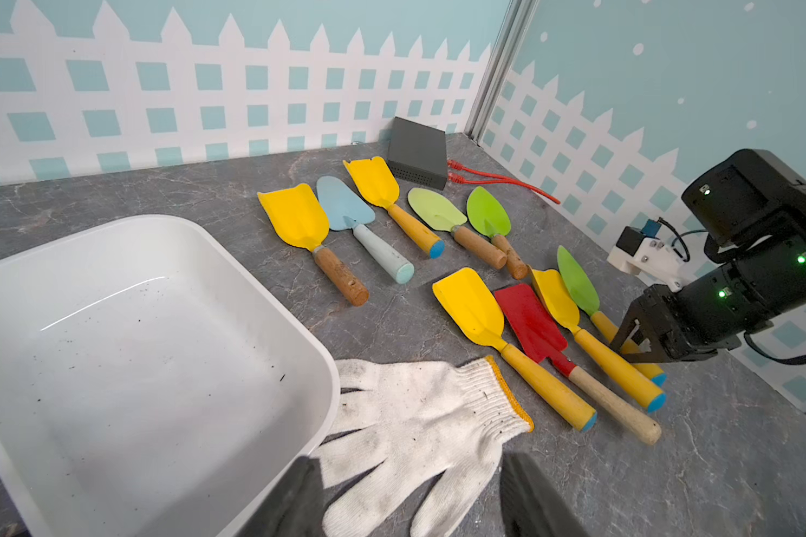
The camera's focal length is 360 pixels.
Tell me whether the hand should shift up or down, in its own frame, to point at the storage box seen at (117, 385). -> down
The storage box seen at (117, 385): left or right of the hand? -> left
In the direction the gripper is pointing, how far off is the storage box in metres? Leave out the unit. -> 0.149
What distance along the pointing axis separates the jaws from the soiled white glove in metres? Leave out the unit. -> 0.178
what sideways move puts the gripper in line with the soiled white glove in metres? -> 0.009 to the right
